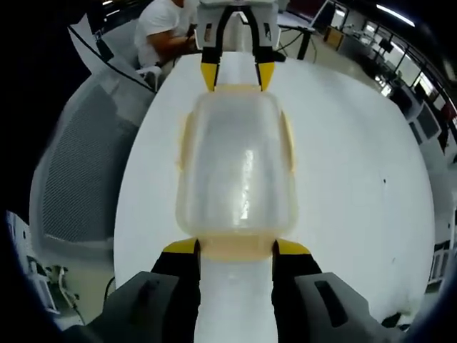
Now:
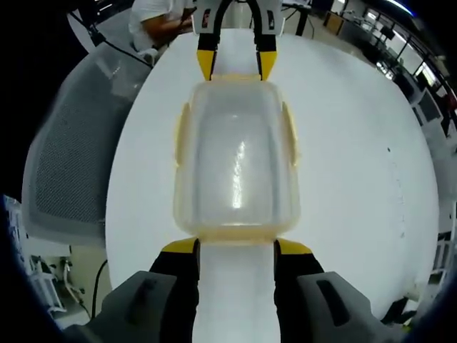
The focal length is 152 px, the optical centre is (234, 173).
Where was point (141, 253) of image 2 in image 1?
hidden
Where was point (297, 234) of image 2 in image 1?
hidden
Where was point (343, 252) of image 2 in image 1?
hidden
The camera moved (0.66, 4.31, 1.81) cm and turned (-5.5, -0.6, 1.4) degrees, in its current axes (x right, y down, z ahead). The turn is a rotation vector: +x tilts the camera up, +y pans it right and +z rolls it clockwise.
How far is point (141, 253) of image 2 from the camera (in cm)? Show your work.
Match in image 1: hidden, so can't triangulate
Depth by eye ≈ 16.4 cm
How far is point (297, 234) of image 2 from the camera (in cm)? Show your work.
Match in image 1: hidden, so can't triangulate
Depth by eye ≈ 17.2 cm
